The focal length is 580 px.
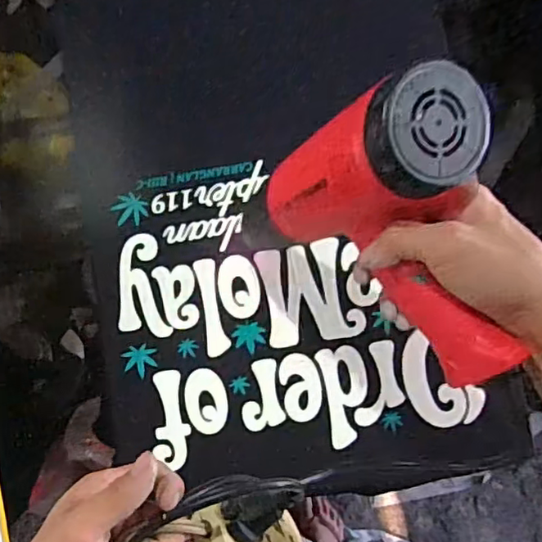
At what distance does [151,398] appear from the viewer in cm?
56.5

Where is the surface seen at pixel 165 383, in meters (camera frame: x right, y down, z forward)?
(-0.108, 0.116, 0.573)

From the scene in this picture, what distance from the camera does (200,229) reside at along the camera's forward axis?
0.641 metres

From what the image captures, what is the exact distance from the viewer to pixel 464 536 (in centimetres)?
143.0

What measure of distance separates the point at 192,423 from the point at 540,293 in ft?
1.052

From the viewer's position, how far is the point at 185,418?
564mm

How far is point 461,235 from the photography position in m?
0.386

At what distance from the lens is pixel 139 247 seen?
62.3cm

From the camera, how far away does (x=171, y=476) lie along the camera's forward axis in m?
0.322

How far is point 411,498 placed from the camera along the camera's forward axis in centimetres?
144.6

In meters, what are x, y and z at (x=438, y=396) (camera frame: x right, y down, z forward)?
(0.162, 0.134, 0.615)

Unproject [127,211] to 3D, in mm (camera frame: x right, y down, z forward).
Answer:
(-157, -57, 634)

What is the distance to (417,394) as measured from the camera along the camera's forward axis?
0.611 m
